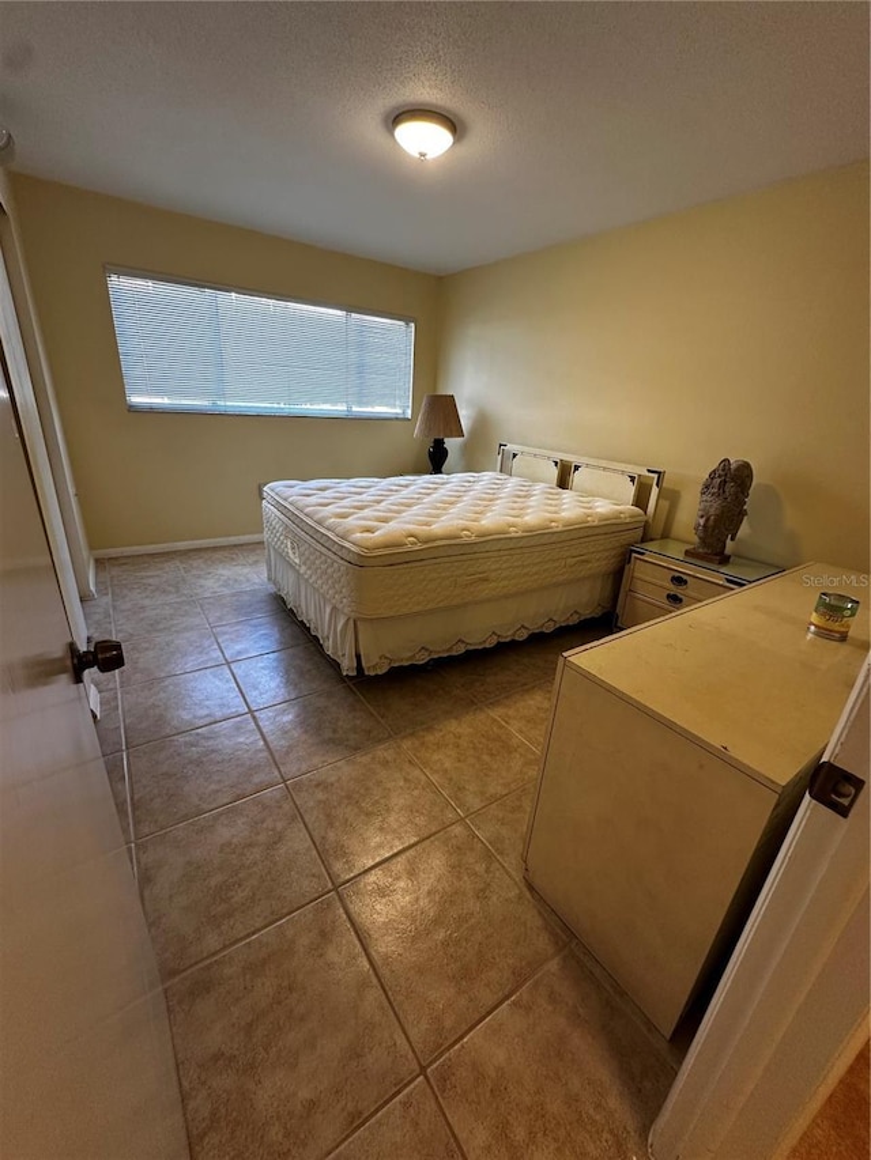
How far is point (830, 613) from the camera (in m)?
1.345
